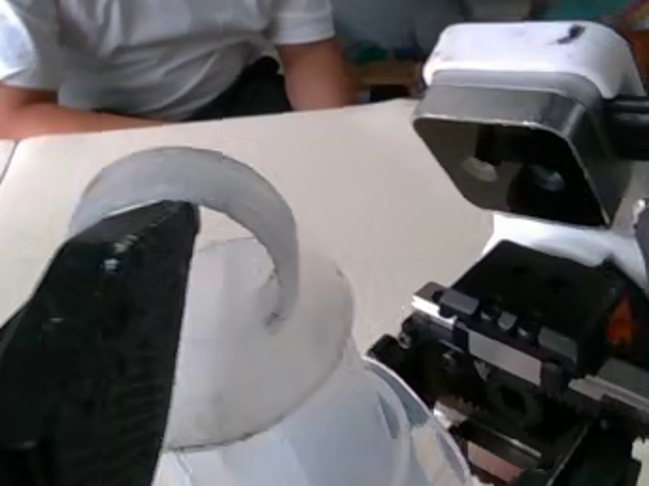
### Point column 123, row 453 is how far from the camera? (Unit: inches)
It's 3.0 inches away.

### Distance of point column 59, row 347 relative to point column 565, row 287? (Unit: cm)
I get 13.0 centimeters.

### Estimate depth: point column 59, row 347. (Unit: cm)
6.7 centimeters.

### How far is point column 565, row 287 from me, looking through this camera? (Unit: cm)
It's 17.1 centimeters away.

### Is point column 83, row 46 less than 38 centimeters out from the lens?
no

